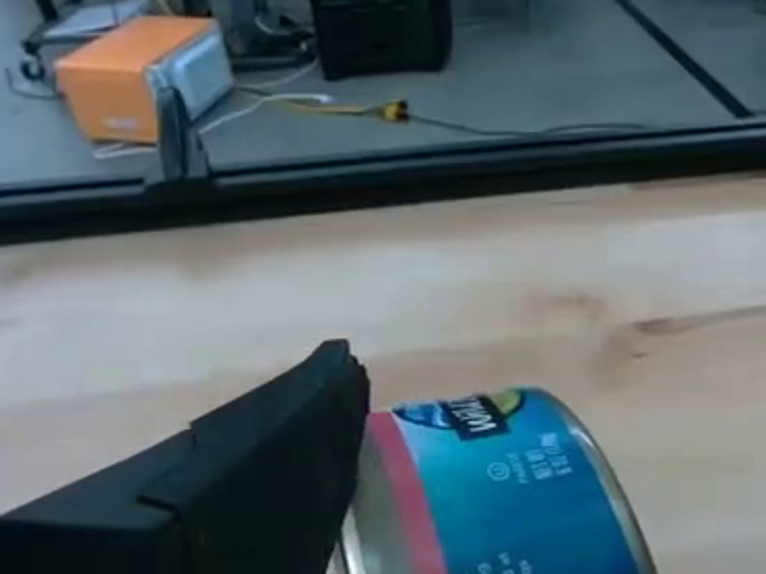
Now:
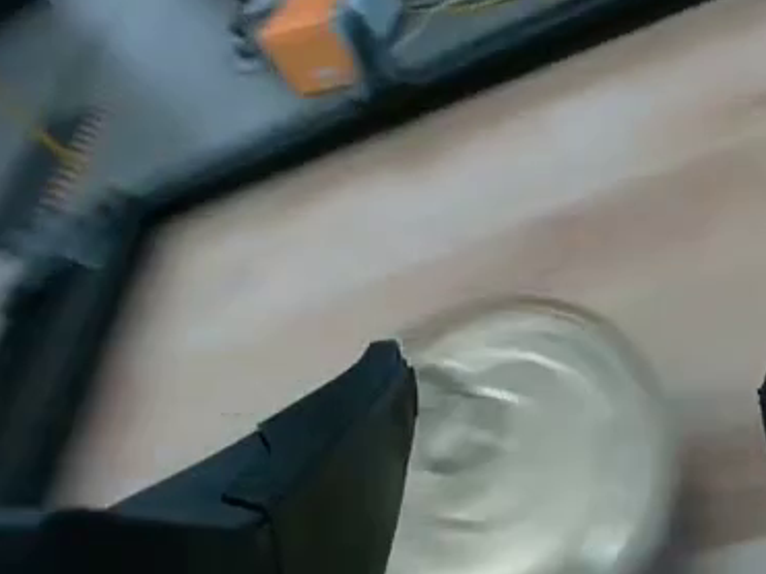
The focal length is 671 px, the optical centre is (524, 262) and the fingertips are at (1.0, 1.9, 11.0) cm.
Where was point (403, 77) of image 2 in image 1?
[208, 173]
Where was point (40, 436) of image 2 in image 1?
out of view
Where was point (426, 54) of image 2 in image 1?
[240, 157]
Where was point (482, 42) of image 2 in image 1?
[302, 166]
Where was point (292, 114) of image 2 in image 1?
[67, 172]
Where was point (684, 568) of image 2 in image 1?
out of view
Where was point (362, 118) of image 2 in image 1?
[149, 206]
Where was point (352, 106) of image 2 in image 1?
[140, 187]
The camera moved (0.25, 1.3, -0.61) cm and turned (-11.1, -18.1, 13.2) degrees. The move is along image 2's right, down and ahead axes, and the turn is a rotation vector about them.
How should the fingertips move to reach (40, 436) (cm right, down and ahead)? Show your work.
Match in image 1: out of view, so can't triangulate
Estimated depth ≈ 24.7 cm
Right of the camera ≈ -18.1 cm
Down from the camera ≈ 6.5 cm
Offset = (right, down, depth) − fingertips = (-18.1, 6.5, 24.7) − (1.0, 1.9, 11.0) = (-19.1, 4.6, 13.7) cm
Would closing now pinch that exact spot? no
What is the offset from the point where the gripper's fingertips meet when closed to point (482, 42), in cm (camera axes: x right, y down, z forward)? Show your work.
Match in image 1: (302, 166)
Lens distortion: small
With the camera's turn undone = (302, 166) rotated by (11.1, 18.1, -13.2) degrees = (486, 67)
Disparity in y = 67 − 42 = 25 px
Pixels from centre = 67 − 262 = -195 px
Depth = (focal length × move down − pixels from centre × move ahead) ÷ disparity = (671 × 1.3 − (-195) × (-0.61)) ÷ 25 = (872.3 − 118.95) ÷ 25 = 753.35 ÷ 25 = 30.1 cm
Right of the camera = (x − centre x) × depth ÷ focal length = (482 − 524) × 30.1 ÷ 671 = -1.9 cm
Down from the camera = (y − centre y) × depth ÷ focal length = (42 − 262) × 30.1 ÷ 671 = -9.9 cm
Offset = (right, down, depth) − fingertips = (-1.9, -9.9, 30.1) − (1.0, 1.9, 11.0) = (-2.9, -11.8, 19.1) cm
Would closing now pinch that exact spot? no
